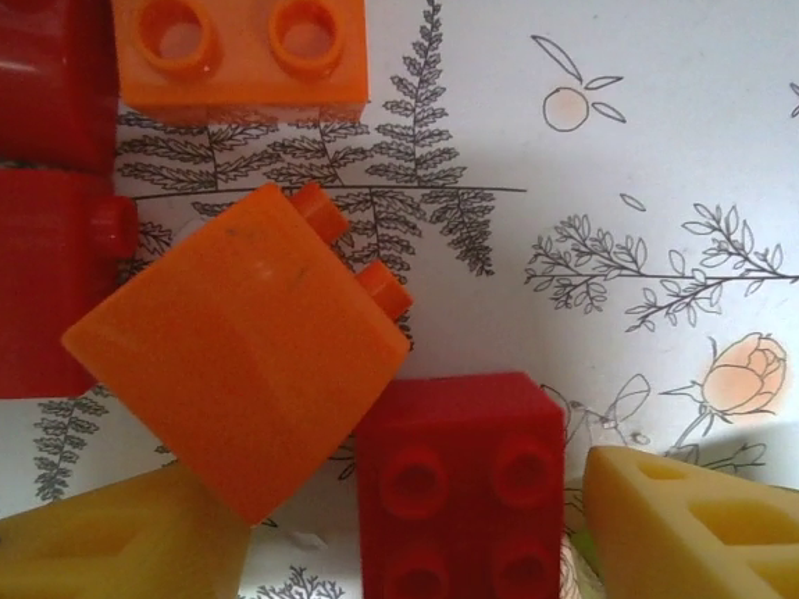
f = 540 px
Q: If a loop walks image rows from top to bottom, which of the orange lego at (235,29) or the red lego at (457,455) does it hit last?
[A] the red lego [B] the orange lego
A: A
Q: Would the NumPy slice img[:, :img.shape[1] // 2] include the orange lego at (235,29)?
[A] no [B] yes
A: B
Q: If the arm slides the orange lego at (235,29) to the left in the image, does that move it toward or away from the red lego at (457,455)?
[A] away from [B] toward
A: A
